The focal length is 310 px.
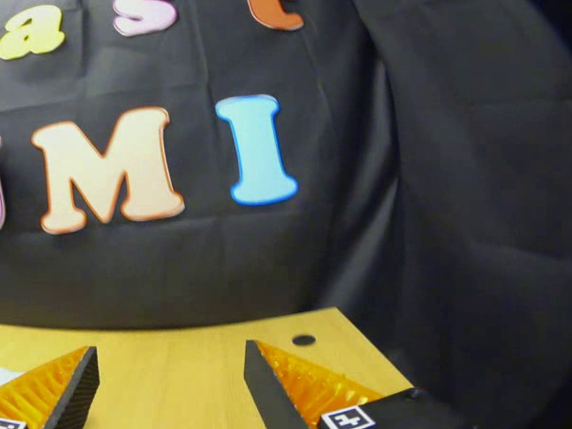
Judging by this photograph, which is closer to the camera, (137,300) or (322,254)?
(137,300)

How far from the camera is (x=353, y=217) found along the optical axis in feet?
2.939

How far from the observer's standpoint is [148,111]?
68.8cm

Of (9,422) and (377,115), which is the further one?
(377,115)

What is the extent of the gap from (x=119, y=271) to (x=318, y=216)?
0.558 metres

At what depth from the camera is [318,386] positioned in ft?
0.341

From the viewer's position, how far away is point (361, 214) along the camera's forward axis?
907mm

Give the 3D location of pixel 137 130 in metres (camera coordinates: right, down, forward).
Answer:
(-0.363, -0.250, 0.679)

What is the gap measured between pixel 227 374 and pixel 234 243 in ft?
1.222

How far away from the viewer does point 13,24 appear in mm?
507

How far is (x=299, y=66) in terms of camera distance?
2.711ft

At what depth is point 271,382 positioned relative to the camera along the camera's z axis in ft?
0.361

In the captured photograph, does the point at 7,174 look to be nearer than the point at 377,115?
Yes

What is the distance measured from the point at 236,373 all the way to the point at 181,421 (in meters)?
0.181

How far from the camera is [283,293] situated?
83.7 cm

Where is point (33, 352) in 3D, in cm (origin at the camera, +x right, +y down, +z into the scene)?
(-56.6, 39.8, 47.2)

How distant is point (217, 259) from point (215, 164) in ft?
0.915

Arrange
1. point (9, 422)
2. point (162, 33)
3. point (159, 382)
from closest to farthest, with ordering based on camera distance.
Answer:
point (9, 422), point (159, 382), point (162, 33)

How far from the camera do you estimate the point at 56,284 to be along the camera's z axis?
23.92 inches

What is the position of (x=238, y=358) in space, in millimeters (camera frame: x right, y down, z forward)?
(-80, 363, 612)

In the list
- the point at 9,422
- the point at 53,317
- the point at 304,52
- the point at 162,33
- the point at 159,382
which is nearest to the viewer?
the point at 9,422

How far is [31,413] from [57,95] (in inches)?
34.21

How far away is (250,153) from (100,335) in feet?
2.247
